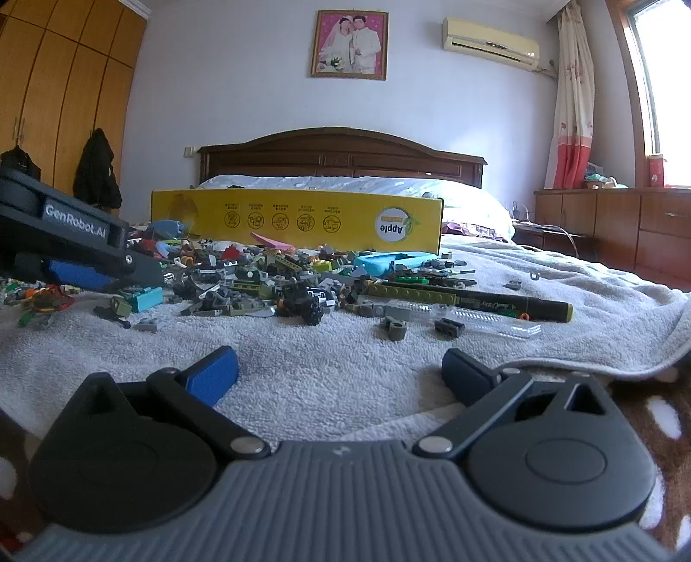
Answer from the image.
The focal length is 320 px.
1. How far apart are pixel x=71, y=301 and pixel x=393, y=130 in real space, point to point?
2.32 m
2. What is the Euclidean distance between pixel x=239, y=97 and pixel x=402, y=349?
2.61 m
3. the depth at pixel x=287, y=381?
0.12 m
